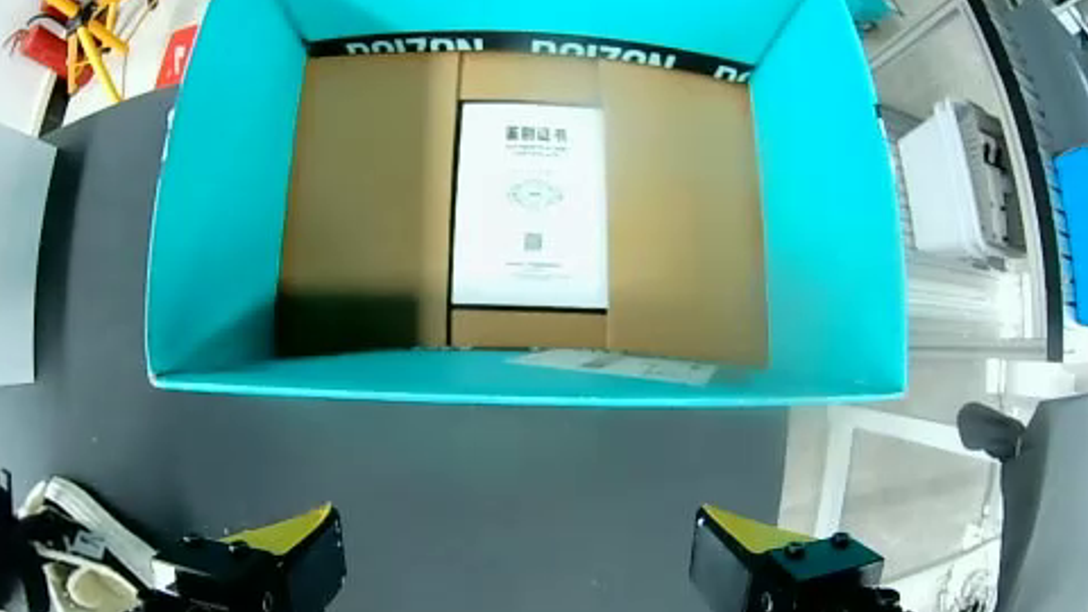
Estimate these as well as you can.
Would the shoebox have to shift right in the image to move horizontally toward the white card at pixel column 524, row 209? yes
If the shoebox is tapped gently on its left side as the camera sees it, so it shifts a bit, are the white card at pixel column 524, row 209 and the shoebox closer together or further apart afterwards? closer together
